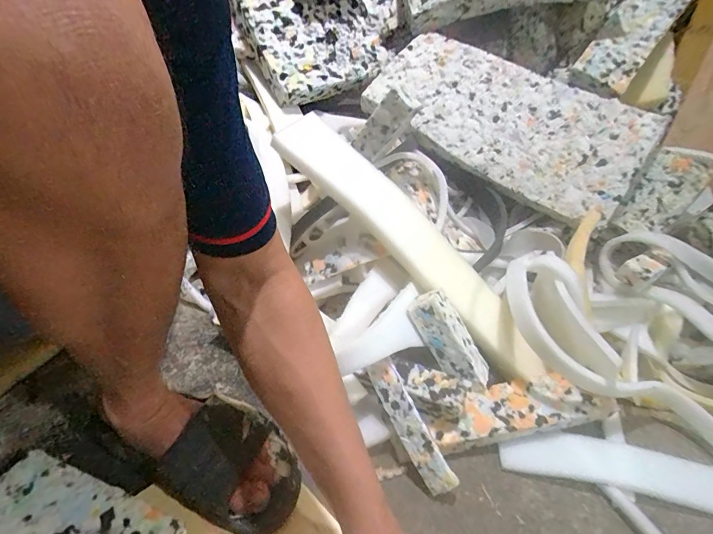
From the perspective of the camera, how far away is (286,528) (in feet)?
1.294

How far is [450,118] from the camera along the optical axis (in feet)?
2.505

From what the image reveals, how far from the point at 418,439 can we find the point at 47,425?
0.464 meters

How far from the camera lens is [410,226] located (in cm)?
61.2

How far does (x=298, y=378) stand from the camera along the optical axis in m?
0.298

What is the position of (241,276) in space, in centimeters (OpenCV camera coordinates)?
(-9.0, 0.8, 30.9)

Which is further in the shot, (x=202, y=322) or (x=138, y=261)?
(x=202, y=322)

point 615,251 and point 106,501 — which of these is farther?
point 615,251

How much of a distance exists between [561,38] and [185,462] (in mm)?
1117

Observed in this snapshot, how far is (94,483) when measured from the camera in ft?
1.247

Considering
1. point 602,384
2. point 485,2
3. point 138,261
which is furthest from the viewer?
point 485,2

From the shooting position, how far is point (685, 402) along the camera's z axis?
21.65 inches

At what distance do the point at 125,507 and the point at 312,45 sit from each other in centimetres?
81.4

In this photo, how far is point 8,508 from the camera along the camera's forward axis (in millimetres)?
355

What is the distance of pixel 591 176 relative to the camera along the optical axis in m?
0.693

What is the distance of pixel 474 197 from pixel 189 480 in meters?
0.658

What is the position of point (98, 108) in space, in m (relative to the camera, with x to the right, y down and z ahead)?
(-0.089, -0.054, 0.141)

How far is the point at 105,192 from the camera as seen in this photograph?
0.158 metres

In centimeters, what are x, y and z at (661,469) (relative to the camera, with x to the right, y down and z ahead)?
(37.9, 25.1, 47.2)

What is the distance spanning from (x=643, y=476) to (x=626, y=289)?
0.314 metres

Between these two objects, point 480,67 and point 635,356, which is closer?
point 635,356

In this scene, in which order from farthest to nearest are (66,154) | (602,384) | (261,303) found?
1. (602,384)
2. (261,303)
3. (66,154)

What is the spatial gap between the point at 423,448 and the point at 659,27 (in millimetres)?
983
